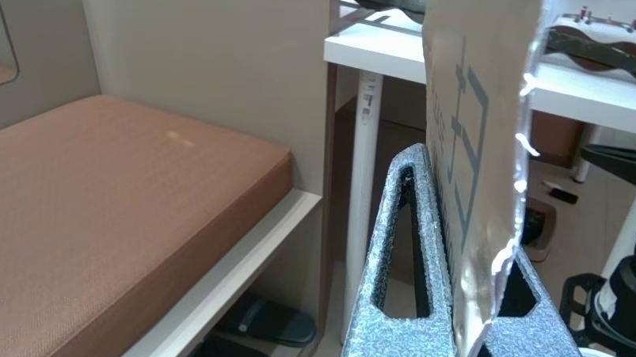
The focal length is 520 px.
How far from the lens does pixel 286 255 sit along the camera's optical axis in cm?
105.6

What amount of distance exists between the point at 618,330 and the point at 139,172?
2.232 ft

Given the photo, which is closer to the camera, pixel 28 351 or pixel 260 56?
pixel 28 351

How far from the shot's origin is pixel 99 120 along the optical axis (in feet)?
3.12

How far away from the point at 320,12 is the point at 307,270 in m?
0.52

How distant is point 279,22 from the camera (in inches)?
32.10

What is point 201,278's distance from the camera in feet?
2.45

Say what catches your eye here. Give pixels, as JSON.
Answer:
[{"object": "sign", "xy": [485, 90]}]

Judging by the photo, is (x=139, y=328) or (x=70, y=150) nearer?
(x=139, y=328)

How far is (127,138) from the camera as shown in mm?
900

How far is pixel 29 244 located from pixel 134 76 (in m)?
0.45

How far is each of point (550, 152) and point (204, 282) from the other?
1.56 meters

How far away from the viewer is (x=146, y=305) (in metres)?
0.65

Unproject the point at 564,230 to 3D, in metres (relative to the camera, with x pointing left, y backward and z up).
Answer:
(-0.778, -1.534, -0.165)

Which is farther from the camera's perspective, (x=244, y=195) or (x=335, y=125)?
(x=335, y=125)

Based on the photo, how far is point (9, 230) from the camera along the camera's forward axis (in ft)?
2.23

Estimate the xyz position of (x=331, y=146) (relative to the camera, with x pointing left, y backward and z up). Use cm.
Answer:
(-2.7, -90.9, 5.6)

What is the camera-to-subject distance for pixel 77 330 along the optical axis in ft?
1.83
